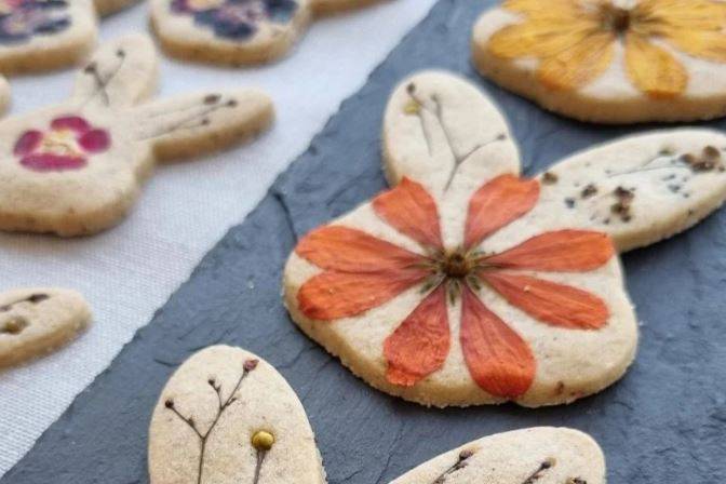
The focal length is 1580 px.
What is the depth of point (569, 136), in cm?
24.1
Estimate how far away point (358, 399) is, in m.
0.203
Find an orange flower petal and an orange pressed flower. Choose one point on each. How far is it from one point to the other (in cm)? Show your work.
Orange flower petal: at (353, 251), depth ≈ 21.3 cm
Orange pressed flower: at (456, 279), depth ≈ 21.0 cm
Gap across the image ≈ 1.4 cm
Depth gap = 21.3 - 21.0 = 0.3 cm
Straight-line distance = √(gap across the image² + depth gap²) = √(1.4² + 0.3²) = 1.4 cm
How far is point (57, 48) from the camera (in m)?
0.259
